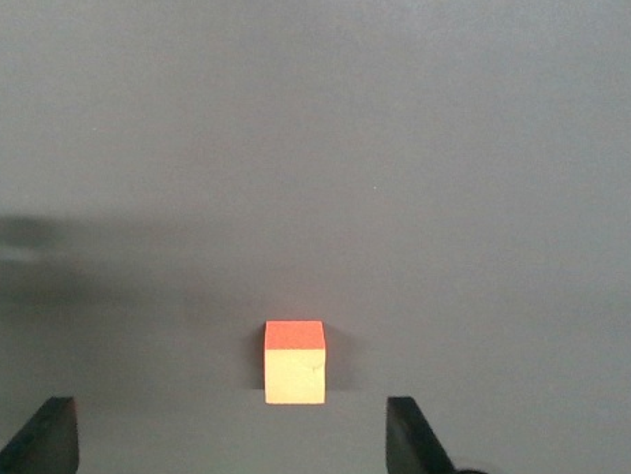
Does a 11 cm opening suffice to grasp the orange block across its width?
(a) Yes (b) No
(a)

How far does the orange block extend at its longest?
(a) 12.3 cm (b) 27.2 cm (c) 8.3 cm (d) 18.3 cm
(c)

Where along the depth axis is the orange block, counting from the camera?
(a) 81.9 cm (b) 53.1 cm
(b)

